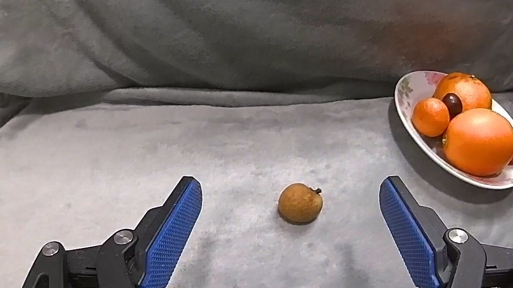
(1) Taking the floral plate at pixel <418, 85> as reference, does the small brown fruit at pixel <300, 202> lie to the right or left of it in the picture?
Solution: Left
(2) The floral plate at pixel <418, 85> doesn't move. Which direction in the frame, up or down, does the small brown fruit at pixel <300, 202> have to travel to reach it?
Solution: Up
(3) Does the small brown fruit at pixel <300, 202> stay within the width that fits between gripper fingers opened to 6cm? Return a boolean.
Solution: True
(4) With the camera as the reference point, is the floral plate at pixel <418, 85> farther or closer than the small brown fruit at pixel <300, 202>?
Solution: Farther
